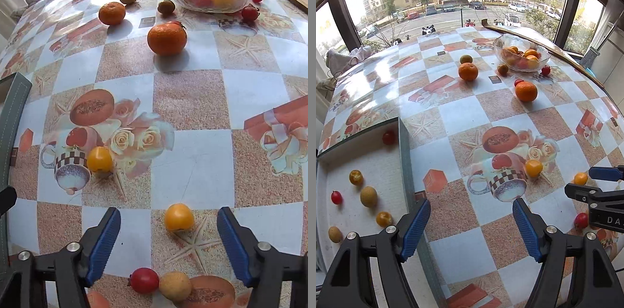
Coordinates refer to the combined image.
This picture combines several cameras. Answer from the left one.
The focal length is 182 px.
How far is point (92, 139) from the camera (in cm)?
15.8
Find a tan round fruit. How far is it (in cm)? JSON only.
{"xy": [175, 285], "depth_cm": 10.9}
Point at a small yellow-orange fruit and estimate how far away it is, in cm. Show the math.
Pixel: (179, 217)
Opposite edges: (163, 219), (193, 214)
Apparent size = √((193 − 163)² + (219 − 214)²) = 30 px
True size ≈ 2.1 cm
Distance = focal length × true size ÷ apparent size = 182 × 2.1 ÷ 30 = 12.7 cm
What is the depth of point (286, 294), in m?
0.11
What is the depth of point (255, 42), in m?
0.15
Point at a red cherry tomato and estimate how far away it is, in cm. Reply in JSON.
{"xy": [144, 280], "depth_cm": 11.4}
